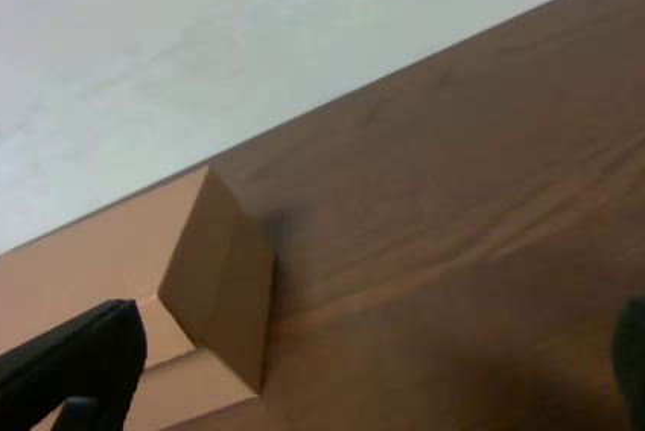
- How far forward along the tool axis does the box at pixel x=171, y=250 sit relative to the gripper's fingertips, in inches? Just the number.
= 6.5
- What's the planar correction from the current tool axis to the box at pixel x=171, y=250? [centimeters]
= 11.9 left; 9.8 down
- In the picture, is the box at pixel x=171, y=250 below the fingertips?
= no
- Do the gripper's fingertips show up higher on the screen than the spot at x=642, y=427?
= yes
